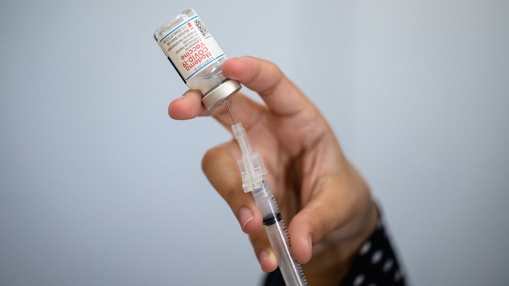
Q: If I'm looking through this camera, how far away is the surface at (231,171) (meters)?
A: 0.276
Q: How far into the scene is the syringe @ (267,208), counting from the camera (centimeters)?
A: 23.8
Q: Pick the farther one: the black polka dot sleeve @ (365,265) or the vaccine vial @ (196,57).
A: black polka dot sleeve
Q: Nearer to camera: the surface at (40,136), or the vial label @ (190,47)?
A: vial label @ (190,47)
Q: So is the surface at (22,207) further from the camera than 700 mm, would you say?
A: no
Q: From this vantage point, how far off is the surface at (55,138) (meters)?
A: 0.352
